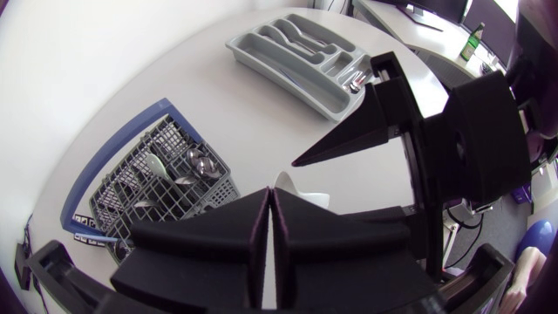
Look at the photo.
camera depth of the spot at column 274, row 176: 14in
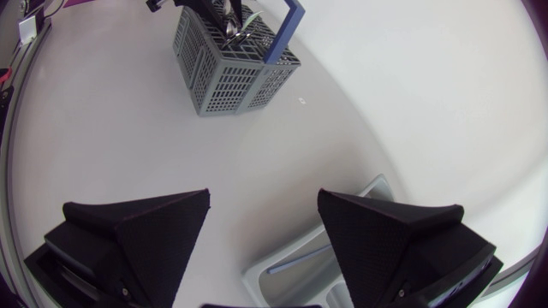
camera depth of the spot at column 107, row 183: 7in
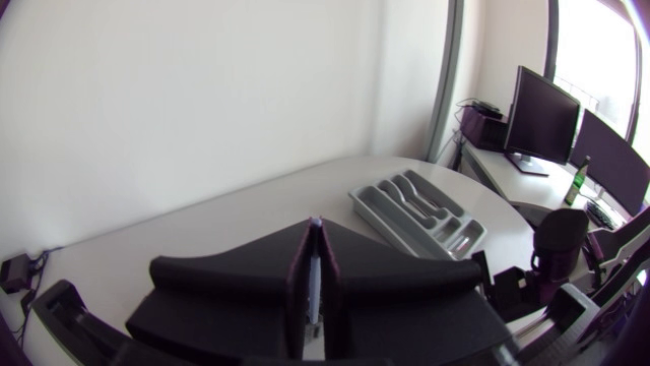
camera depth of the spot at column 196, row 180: 24in
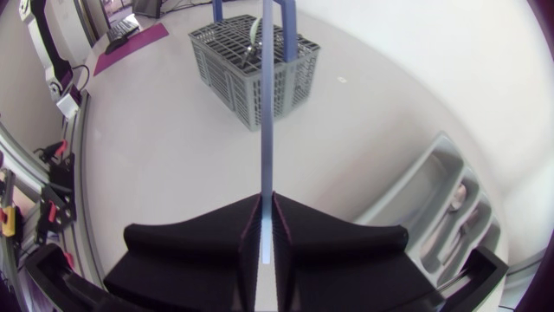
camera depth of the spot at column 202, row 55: 13in
